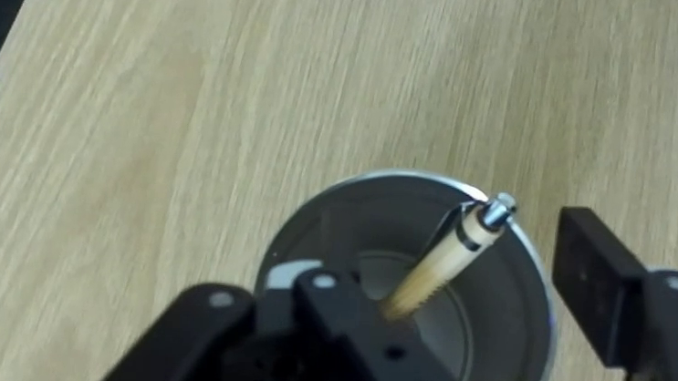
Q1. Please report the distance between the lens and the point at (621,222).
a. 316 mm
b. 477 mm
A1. a.

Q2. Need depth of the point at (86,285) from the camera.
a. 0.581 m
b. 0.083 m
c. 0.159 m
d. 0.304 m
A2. d.

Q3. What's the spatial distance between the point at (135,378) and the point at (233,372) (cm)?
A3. 2.0 cm

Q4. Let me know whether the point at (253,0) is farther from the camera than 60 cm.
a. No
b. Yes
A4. a.

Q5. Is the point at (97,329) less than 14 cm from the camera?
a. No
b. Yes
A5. a.

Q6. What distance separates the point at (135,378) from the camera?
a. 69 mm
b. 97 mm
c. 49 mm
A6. b.

